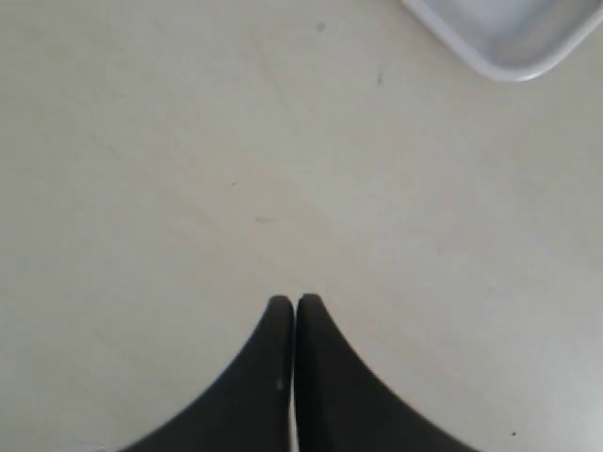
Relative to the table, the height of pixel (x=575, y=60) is 0.000 m.
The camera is 0.250 m above the table.
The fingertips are 0.145 m off the table.
